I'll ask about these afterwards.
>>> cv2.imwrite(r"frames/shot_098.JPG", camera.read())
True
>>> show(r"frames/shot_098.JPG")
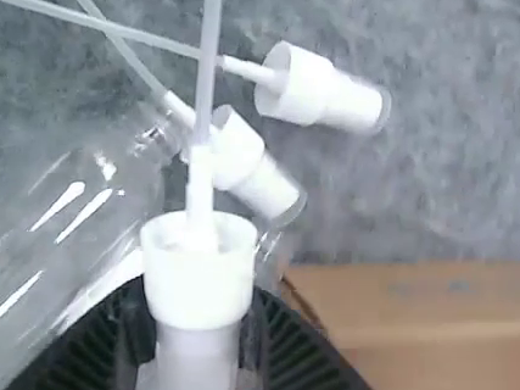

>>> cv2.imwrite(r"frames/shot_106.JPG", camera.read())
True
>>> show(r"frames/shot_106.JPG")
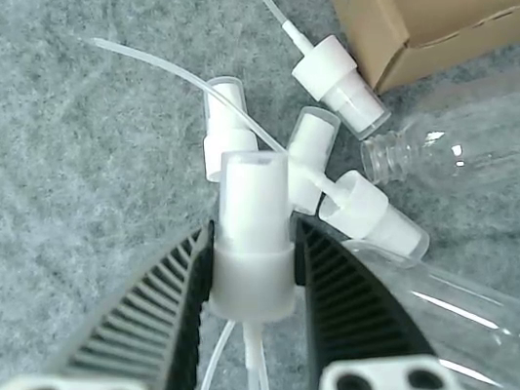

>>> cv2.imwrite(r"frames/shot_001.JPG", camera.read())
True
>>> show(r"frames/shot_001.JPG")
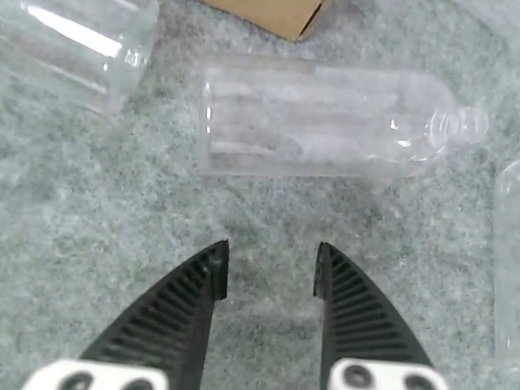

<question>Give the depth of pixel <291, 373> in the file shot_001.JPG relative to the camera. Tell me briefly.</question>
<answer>Approximately 14.3 cm.</answer>
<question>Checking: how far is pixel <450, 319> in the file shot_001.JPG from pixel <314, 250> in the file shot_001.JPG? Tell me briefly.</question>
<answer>Somewhere around 7.0 cm.</answer>
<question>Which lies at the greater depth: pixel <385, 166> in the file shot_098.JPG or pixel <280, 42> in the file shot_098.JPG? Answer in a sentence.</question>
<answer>Pixel <385, 166> in the file shot_098.JPG is deeper.</answer>
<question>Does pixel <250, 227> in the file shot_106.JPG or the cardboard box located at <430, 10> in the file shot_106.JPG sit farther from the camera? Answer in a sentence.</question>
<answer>The cardboard box located at <430, 10> in the file shot_106.JPG is further away.</answer>
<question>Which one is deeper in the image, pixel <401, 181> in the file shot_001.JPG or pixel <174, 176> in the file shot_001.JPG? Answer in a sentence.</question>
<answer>The farther one is pixel <401, 181> in the file shot_001.JPG.</answer>
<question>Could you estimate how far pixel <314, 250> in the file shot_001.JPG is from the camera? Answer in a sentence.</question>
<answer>It's 15.2 cm away.</answer>
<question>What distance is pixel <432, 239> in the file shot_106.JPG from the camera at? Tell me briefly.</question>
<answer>Maybe 17.1 cm.</answer>
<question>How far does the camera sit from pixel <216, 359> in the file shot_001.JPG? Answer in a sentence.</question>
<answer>That's 13.7 cm.</answer>
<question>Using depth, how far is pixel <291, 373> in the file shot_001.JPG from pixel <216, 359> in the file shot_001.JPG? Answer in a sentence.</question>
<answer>I get 3.0 cm.</answer>
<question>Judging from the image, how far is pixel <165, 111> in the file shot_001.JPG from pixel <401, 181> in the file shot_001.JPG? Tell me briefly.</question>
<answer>~10.6 cm</answer>
